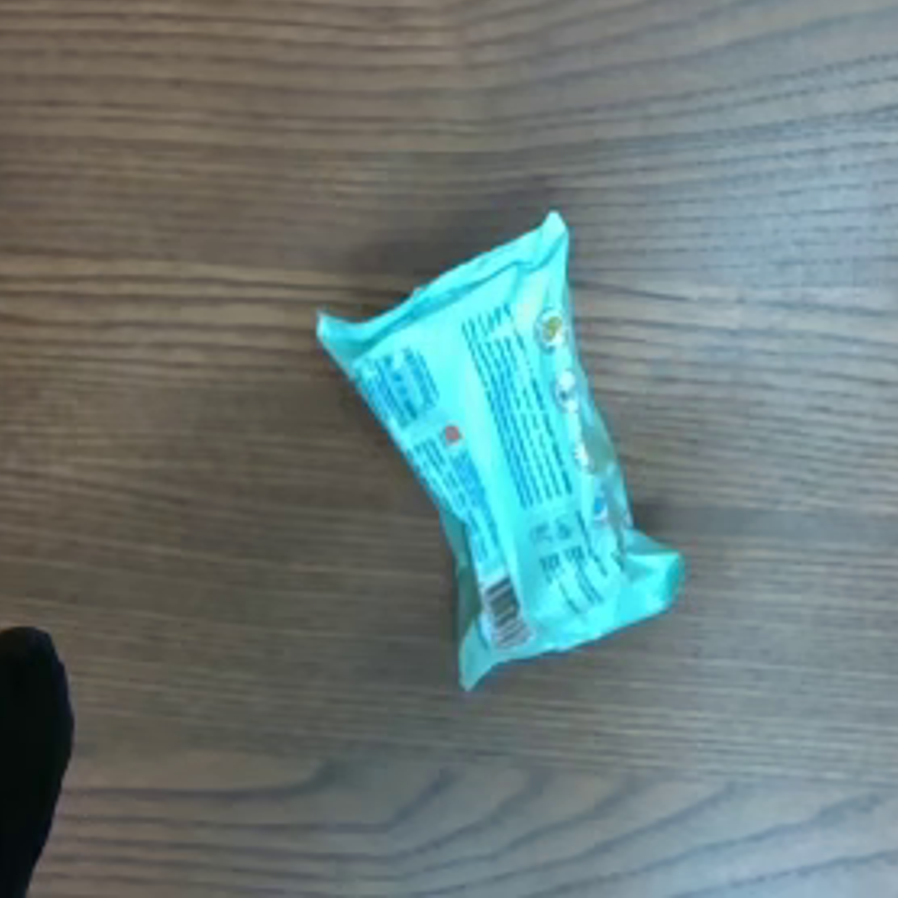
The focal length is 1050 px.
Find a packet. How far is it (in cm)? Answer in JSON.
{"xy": [460, 366], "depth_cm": 31.7}
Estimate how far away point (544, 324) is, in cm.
31.6
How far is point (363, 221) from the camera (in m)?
0.35
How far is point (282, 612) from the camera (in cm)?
34.7
